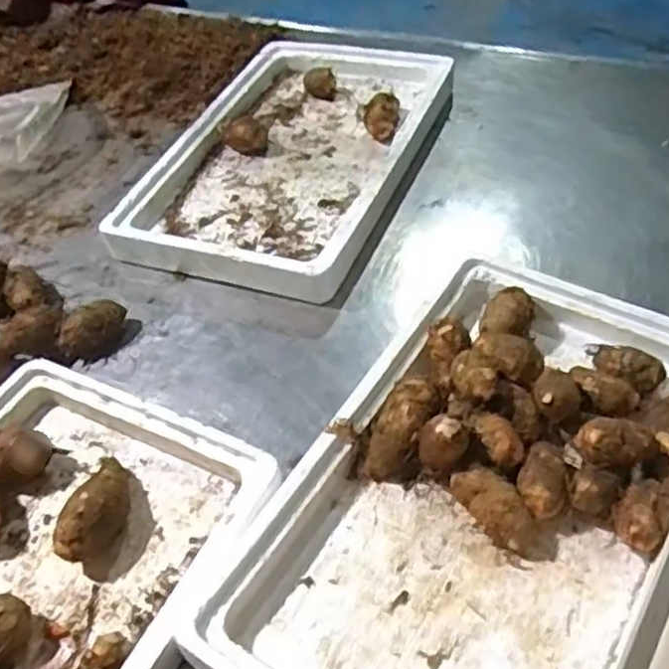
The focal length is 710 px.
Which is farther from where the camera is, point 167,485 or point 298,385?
point 298,385

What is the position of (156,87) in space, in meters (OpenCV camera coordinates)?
(-0.284, -0.394, 1.142)

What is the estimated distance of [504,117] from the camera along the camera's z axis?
100.8 cm

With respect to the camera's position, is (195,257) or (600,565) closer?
(600,565)

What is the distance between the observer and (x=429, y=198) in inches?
34.89

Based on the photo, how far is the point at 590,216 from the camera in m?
0.833

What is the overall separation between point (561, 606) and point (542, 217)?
18.63 inches

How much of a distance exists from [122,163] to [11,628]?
0.679 meters

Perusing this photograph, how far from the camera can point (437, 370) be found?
64.0 cm

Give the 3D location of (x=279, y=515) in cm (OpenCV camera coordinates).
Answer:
(-4.3, 14.1, 55.3)

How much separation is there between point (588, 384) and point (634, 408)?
43mm

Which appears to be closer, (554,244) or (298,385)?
(298,385)

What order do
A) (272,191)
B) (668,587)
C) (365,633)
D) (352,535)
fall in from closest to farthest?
(668,587)
(365,633)
(352,535)
(272,191)

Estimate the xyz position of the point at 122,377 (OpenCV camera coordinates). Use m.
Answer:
(-0.219, 0.044, 0.734)

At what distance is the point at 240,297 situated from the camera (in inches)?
31.39

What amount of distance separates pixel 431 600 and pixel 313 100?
0.756 m

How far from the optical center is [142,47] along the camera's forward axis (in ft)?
4.023

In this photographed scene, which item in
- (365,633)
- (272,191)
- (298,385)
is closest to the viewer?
(365,633)

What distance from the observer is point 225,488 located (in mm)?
614

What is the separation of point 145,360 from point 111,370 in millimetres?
37

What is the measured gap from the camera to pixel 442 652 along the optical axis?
500 millimetres

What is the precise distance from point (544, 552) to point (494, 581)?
4.6 centimetres

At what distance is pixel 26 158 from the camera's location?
1.049m
